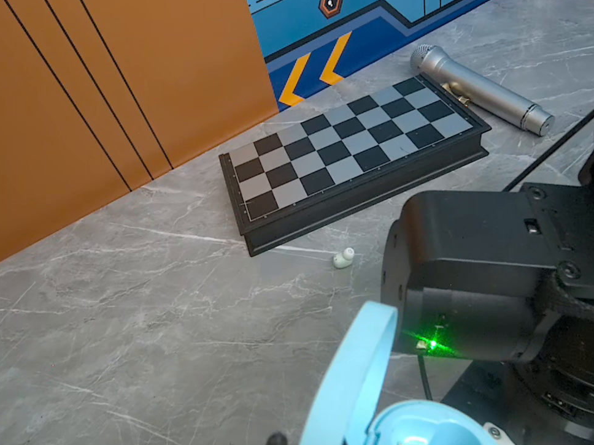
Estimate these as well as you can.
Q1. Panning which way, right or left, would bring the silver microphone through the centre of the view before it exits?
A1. right

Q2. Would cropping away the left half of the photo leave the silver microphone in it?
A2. yes

